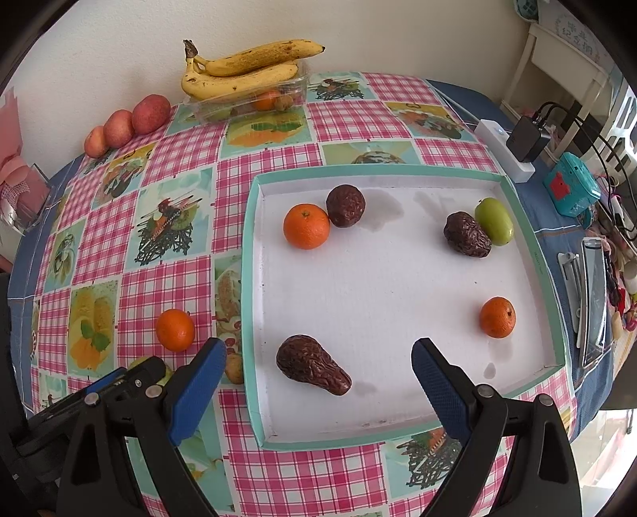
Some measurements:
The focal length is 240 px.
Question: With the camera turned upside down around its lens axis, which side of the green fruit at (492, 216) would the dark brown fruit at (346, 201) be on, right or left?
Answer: right

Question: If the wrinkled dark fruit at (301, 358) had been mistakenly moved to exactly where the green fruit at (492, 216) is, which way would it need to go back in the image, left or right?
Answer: left

